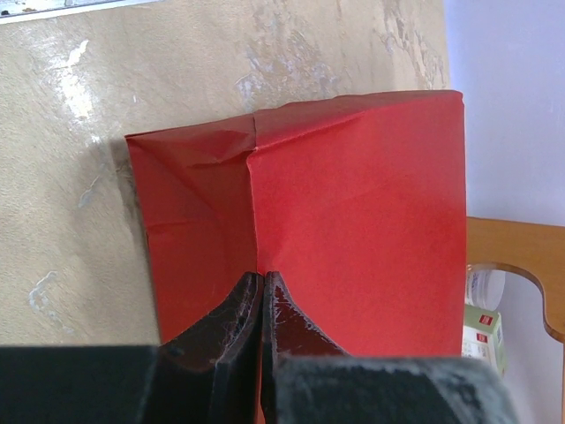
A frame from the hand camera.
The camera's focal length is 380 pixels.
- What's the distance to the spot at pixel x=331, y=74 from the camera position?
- 11.9 inches
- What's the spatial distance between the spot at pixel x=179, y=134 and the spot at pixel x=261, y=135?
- 2.1 inches
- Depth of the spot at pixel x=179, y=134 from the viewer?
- 7.1 inches
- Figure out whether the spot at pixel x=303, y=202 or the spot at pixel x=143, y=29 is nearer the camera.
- The spot at pixel x=303, y=202
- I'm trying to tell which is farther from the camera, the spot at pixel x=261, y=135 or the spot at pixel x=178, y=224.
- The spot at pixel x=178, y=224
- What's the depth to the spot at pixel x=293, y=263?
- 6.2 inches
